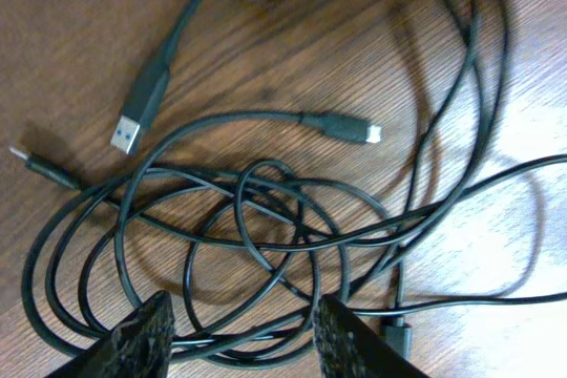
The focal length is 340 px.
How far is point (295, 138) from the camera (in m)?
0.161
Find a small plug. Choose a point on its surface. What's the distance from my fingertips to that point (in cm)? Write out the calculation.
Where the fingertips would meet: at (248, 310), depth ≈ 9.5 cm
Small plug: at (37, 163), depth ≈ 14.2 cm
Ahead = object depth − fingertip depth = 14.2 − 9.5 = 4.7 cm
Right of the fingertips ≈ -8.9 cm
Down from the fingertips ≈ -4.5 cm
Total distance = √(ahead² + right² + down²) = √(4.7² + (-8.9)² + (-4.5)²) = 11.0 cm
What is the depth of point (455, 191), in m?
0.160
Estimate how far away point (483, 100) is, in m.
0.167
